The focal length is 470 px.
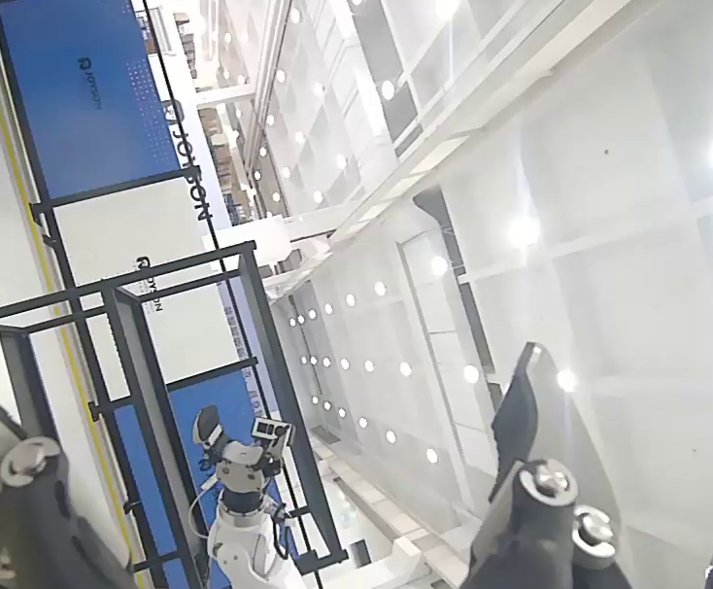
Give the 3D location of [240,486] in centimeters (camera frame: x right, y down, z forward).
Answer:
(-16.0, 26.7, 61.6)

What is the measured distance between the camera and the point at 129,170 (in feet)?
9.580

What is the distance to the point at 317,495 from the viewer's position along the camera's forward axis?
3.829 feet

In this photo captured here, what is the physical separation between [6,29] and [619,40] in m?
4.782

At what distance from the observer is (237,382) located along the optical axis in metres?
2.985

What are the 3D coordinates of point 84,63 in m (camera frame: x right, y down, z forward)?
(-1.748, -1.506, 2.870)

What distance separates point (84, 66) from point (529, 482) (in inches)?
143.22

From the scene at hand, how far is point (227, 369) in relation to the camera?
2.943 metres

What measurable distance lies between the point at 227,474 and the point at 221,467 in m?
0.012

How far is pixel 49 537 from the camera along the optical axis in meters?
0.063

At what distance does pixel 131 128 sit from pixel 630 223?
4123 millimetres

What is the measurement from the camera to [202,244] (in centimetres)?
305.3

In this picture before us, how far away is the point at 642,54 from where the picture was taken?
13.821ft

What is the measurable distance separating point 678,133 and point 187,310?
13.902ft

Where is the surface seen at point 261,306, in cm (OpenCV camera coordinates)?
(-22.5, 2.9, 109.7)

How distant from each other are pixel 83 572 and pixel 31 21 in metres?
3.851

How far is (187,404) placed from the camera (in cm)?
285.9

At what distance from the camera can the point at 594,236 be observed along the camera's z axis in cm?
454.3
